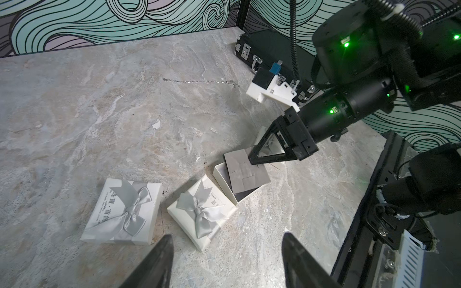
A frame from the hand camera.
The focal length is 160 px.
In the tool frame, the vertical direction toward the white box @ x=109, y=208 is down.
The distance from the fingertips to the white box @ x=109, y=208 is 7.5 inches.
